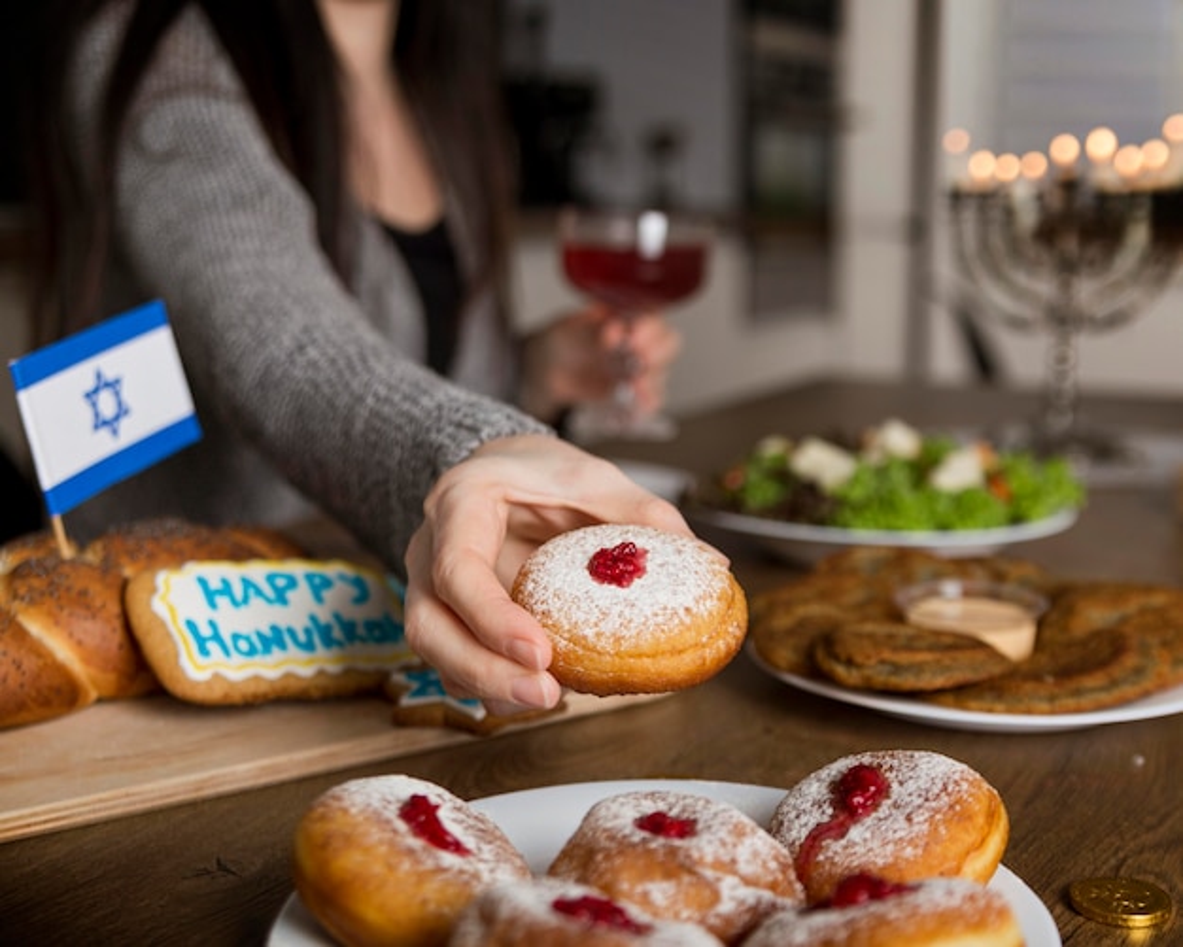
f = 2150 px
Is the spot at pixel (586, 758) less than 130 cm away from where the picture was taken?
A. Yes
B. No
A.

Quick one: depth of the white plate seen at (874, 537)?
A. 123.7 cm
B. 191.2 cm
A.

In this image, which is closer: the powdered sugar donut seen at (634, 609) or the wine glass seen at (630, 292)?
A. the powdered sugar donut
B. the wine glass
A.

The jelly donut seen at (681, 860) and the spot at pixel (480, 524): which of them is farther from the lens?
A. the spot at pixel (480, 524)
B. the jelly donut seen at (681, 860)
A.

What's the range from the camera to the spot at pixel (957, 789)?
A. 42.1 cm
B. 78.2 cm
B.

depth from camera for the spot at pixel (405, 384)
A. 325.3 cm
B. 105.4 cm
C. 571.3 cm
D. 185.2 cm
B.

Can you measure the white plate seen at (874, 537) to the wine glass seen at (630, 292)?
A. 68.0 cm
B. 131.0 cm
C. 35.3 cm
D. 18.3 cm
C.

